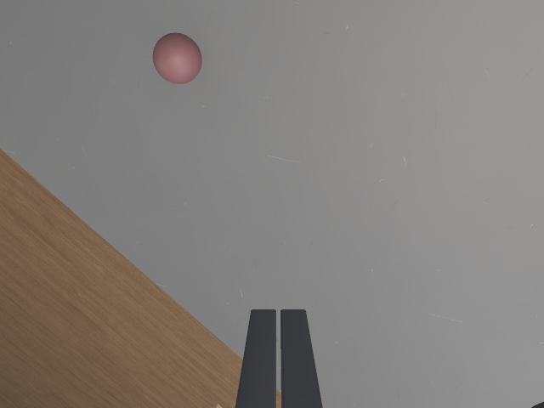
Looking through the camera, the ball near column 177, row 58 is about 296 mm away.
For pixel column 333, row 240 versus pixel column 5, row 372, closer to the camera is pixel column 333, row 240.
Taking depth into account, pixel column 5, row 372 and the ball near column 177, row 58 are 2543 mm apart.
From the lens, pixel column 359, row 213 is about 354 mm away.
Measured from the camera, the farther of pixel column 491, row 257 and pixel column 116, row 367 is pixel column 116, row 367.
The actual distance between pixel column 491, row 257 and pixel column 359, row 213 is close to 123 mm.
